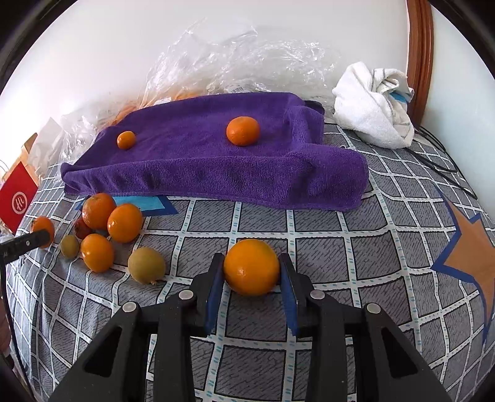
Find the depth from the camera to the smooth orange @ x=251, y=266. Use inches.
4 inches

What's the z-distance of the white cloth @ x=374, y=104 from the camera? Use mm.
177 millimeters

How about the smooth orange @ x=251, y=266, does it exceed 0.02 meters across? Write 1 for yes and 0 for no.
1

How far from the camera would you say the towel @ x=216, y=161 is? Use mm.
146 millimeters

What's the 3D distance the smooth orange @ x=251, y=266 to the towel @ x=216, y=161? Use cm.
9 centimeters

